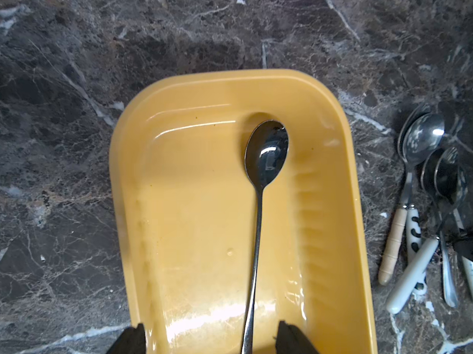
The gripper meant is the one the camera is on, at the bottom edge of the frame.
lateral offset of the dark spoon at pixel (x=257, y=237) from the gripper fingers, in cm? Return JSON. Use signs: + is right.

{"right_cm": 4.5}

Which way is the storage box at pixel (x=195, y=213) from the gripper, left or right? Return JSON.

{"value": "left"}

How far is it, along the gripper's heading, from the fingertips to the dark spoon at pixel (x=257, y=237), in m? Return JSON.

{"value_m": 0.124}

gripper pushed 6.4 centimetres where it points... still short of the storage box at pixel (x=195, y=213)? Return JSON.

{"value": true}

